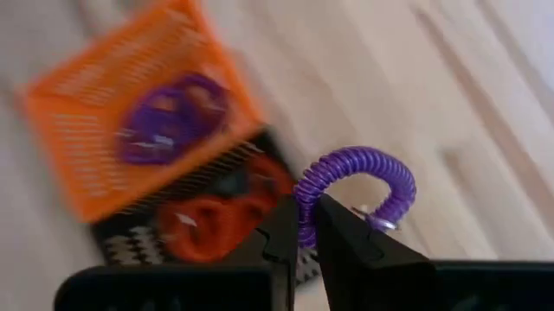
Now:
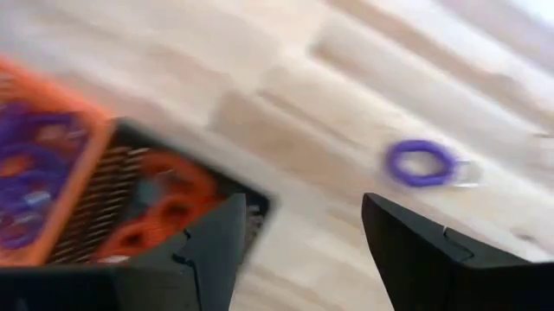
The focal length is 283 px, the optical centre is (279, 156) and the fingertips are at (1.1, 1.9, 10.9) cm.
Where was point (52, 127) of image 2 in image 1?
[202, 90]
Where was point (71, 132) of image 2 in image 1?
[213, 104]
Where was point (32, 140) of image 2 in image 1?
[183, 89]
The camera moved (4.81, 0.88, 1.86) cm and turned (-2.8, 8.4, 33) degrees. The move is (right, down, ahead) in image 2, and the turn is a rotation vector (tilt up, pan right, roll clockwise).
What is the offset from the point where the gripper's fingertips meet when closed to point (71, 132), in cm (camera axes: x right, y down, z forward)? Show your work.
In image 1: (213, 104)
Lens distortion: small
Without the rotation = (213, 104) rotated by (2.8, -8.4, -33) degrees = (146, 146)
Parallax in x = 146 - 71 = 75 px
Pixels from centre = 146 - 279 = -133 px
Depth = (focal length * move right - pixels from centre * move ahead) / parallax = (283 * 4.81 - (-133) * 1.86) / 75 = (1361.23 - (-247.38)) / 75 = 1608.61 / 75 = 21.4 cm
Right of the camera: about -15.9 cm
Down from the camera: about -1.9 cm
From the fingertips = (right, down, depth) - fingertips = (-15.9, -1.9, 21.4) - (1.1, 1.9, 10.9) = (-17.0, -3.8, 10.5) cm
Between the fingers? no
